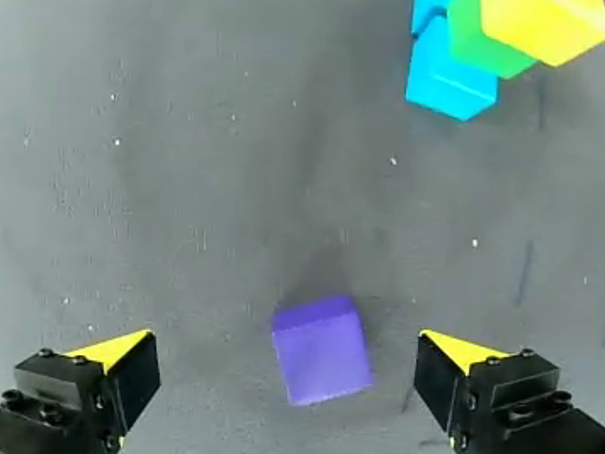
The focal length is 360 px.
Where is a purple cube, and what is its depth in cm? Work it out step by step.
Pixel: (320, 351)
Edges: (277, 361), (365, 339)
Span in pixels = sqrt((365 - 277)^2 + (361 - 339)^2) = 91 px
Physical span ≈ 3.0 cm
Distance from the camera = focal length * physical span / span in pixels = 360 * 3.0 / 91 = 11.9 cm
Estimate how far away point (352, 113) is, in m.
0.148
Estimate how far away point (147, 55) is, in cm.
14.8
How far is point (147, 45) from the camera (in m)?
0.149
